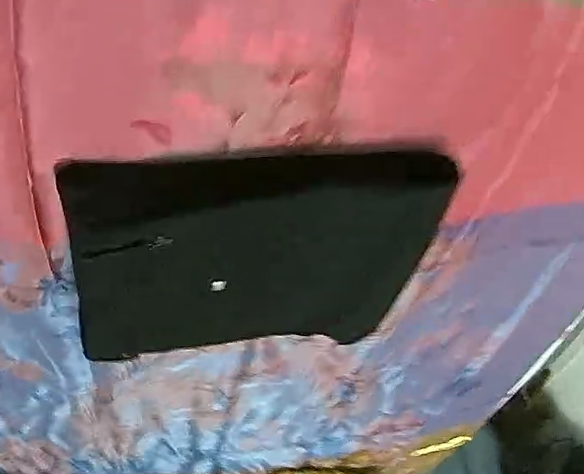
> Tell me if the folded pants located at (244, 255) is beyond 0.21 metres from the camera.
yes
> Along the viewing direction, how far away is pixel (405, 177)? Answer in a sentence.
In this image, the depth of pixel (405, 177) is roughly 0.431 metres.
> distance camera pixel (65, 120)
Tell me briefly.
Looking through the camera, pixel (65, 120) is about 0.336 metres away.
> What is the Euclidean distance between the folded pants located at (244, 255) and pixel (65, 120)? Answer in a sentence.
The vector from the folded pants located at (244, 255) to pixel (65, 120) has a length of 0.176 metres.
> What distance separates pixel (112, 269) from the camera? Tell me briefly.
From the lens, pixel (112, 269) is about 0.397 metres away.
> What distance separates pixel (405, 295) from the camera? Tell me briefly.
The camera is separated from pixel (405, 295) by 0.615 metres.
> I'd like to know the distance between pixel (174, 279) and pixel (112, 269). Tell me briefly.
The distance separating pixel (174, 279) and pixel (112, 269) is roughly 0.054 metres.
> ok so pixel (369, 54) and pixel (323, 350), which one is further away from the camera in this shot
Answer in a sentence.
Of pixel (369, 54) and pixel (323, 350), the more distant from the viewpoint is pixel (323, 350).
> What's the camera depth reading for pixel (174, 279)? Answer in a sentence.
From the viewpoint of this photo, pixel (174, 279) is 0.428 metres away.
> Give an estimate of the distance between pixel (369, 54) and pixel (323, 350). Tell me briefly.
As the crow flies, pixel (369, 54) to pixel (323, 350) is 0.406 metres.
